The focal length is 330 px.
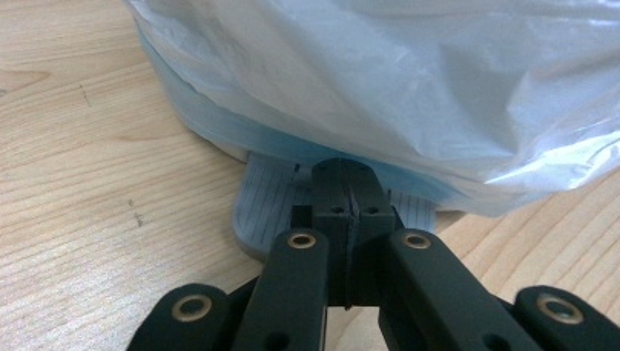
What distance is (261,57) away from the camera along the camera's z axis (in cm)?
7.8

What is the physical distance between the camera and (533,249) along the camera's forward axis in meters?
0.13

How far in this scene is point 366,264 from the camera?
0.08 m

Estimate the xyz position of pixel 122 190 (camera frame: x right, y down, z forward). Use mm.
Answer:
(-68, 6, 120)

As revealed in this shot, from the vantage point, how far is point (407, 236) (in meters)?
0.07

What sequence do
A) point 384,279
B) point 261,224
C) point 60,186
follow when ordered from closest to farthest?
1. point 384,279
2. point 261,224
3. point 60,186

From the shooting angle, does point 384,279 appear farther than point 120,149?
No

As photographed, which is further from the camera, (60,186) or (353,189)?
(60,186)

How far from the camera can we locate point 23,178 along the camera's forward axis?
4.61 inches

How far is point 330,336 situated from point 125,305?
6.3cm

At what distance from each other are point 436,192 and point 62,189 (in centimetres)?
12.8

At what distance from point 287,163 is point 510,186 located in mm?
67

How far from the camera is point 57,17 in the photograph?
17.0 cm

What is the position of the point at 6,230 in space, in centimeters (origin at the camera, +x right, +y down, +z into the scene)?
(-9.8, 1.8, 10.6)

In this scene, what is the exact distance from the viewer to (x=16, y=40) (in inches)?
6.15

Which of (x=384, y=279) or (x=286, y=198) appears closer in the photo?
(x=384, y=279)

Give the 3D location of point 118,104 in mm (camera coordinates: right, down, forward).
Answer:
(-83, -30, 143)

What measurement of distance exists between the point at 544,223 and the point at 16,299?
189 millimetres

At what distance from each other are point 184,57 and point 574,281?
15.5 centimetres

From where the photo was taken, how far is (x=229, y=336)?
2.12 inches

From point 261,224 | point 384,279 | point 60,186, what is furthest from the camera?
point 60,186

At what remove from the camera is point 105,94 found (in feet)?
0.48

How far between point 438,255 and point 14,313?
4.54 inches
